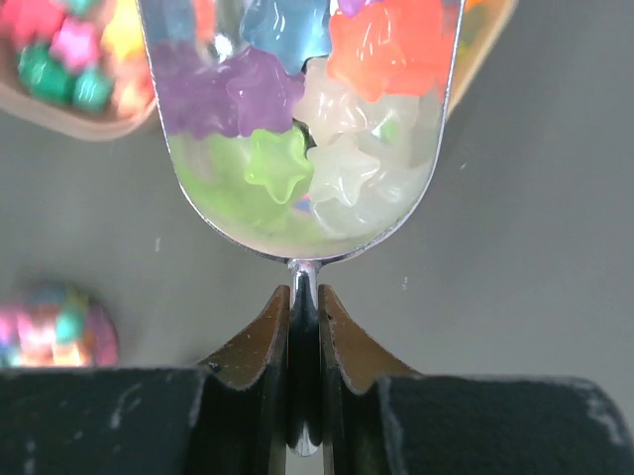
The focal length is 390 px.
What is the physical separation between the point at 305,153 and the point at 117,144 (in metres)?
0.185

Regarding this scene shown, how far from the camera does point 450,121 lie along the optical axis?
23.8 centimetres

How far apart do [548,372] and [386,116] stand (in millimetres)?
285

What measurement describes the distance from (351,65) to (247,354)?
0.071 m

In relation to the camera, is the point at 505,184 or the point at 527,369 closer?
the point at 505,184

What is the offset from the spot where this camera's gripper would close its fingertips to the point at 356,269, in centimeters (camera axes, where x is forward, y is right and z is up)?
(11.6, 3.0, 0.0)

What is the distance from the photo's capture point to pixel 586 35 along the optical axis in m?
0.226

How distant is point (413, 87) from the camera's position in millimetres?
96

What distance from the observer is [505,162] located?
247mm

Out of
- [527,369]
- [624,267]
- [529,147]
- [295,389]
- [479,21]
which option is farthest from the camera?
[527,369]

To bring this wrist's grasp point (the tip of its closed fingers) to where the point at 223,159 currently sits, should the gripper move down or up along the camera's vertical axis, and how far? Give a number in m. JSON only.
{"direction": "up", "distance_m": 0.042}

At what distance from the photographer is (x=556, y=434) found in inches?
1.24

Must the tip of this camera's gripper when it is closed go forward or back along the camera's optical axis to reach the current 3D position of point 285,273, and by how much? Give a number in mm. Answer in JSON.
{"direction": "forward", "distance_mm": 114}

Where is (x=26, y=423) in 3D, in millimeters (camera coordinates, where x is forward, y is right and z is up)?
(31, -23, -15)

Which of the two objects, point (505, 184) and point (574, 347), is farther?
point (574, 347)

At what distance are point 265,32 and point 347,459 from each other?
8.8 centimetres

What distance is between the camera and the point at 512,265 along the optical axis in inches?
10.52

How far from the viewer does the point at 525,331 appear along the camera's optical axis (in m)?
0.283

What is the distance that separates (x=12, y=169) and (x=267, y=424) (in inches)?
10.38

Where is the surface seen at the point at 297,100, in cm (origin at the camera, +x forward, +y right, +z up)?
(9.6, -0.5, 3.5)

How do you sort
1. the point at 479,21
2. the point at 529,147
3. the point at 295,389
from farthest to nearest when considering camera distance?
the point at 529,147 → the point at 479,21 → the point at 295,389

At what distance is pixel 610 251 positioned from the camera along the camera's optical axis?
0.266 meters

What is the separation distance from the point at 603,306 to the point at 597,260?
37 millimetres

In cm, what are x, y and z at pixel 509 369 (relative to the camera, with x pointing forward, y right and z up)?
(29.2, 14.6, -9.8)

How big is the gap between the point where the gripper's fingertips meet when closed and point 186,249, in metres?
0.138

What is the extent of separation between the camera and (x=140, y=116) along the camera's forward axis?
20.6cm
